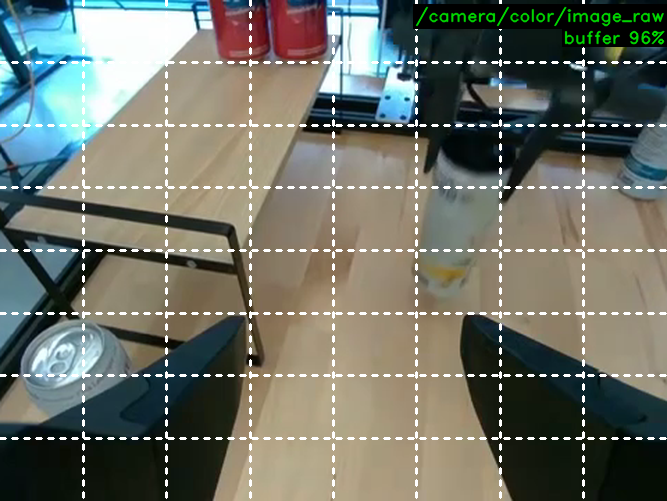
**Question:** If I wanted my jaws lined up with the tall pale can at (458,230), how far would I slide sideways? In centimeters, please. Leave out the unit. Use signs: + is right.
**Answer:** 10.9

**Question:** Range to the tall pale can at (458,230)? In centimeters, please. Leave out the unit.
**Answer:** 36.2

